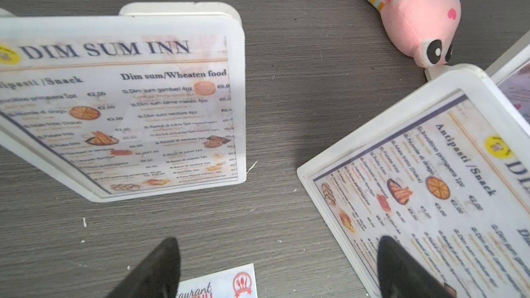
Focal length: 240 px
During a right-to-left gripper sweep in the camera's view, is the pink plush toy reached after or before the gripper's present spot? before
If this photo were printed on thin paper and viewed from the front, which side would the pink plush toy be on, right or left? right
